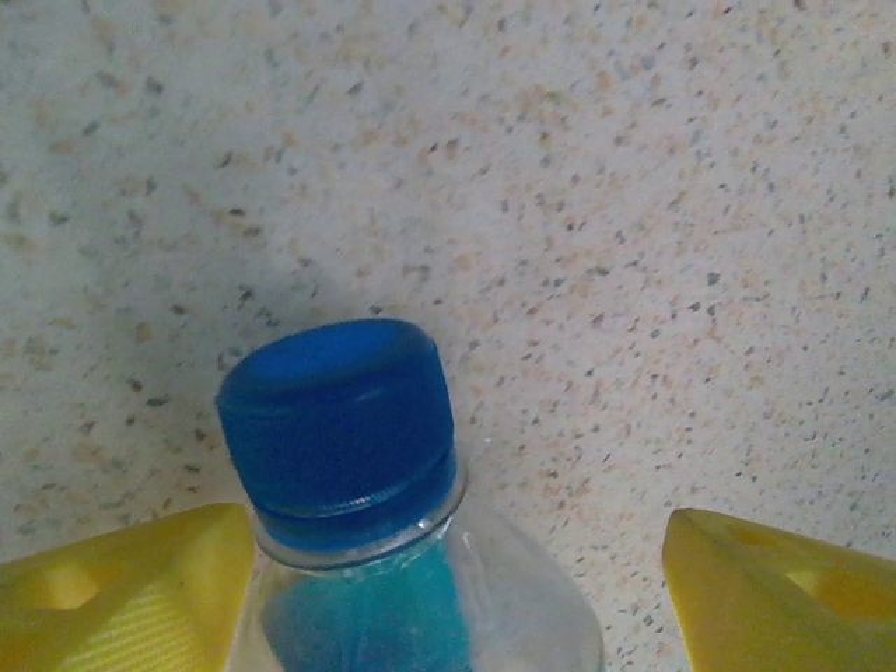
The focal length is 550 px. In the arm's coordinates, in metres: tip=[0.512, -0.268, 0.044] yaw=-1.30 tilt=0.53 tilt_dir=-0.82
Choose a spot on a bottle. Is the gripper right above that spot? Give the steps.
Bottle: at (389, 573)
Where the gripper would land: (448, 527)
Offset right in the image ≈ -0.011 m
Offset up in the image ≈ -0.005 m
Image right, in the arm's axes = (cos(yaw), sin(yaw)) = (cos(-1.30), sin(-1.30)) = (0.267, -0.964)
Image up, in the arm's axes = (-sin(yaw), cos(yaw)) = (0.964, 0.267)
Move = offset right · image right + offset up · image up = -0.011 · (0.267, -0.964) + (-0.005) · (0.964, 0.267) = (-0.008, 0.009) m
New position = tip + move = (0.512, -0.268) + (-0.008, 0.009) = (0.504, -0.259) m
Distance to move = √((-0.008)² + 0.009²) = 0.012 m
Lined up (within 0.02 m)? 0.012 < 0.02, so yes
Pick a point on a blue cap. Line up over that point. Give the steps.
Blue cap: at (338, 423)
Where the gripper would land: (448, 527)
Offset right in the image ≈ -0.019 m
Offset up in the image ≈ 0.023 m
Image right, in the arm's axes = (cos(yaw), sin(yaw)) = (cos(-1.30), sin(-1.30)) = (0.267, -0.964)
Image up, in the arm's axes = (-sin(yaw), cos(yaw)) = (0.964, 0.267)
Move = offset right · image right + offset up · image up = -0.019 · (0.267, -0.964) + 0.023 · (0.964, 0.267) = (0.017, 0.024) m
New position = tip + move = (0.512, -0.268) + (0.017, 0.024) = (0.529, -0.244) m
Distance to move = √(0.017² + 0.024²) = 0.029 m
Lined up already (within 0.02 m)? 0.029 ≥ 0.02, so no
